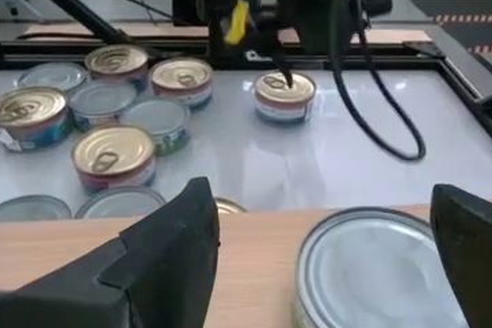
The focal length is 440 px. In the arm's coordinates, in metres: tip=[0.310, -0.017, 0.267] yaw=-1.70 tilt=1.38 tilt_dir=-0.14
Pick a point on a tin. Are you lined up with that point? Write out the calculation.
Tin: at (386, 285)
Where the gripper would land if lowered straight down: below the picture
Error right in the picture ≈ 0.039 m
Error up in the picture ≈ 0.041 m
Picture right, in the arm's axes = (cos(yaw), sin(yaw)) = (cos(-1.70), sin(-1.70)) = (-0.129, -0.992)
Picture up, in the arm's axes = (-sin(yaw), cos(yaw)) = (0.992, -0.129)
Move = error right × picture right + error up × picture up = 0.039 × (-0.129, -0.992) + 0.041 × (0.992, -0.129) = (0.036, -0.044) m
Target = tip + move = (0.310, -0.017) + (0.036, -0.044) = (0.346, -0.061) m
Length of the move = √(0.036² + (-0.044)²) = 0.057 m
Lined up (within 0.02 m)? 0.057 ≥ 0.02, so no
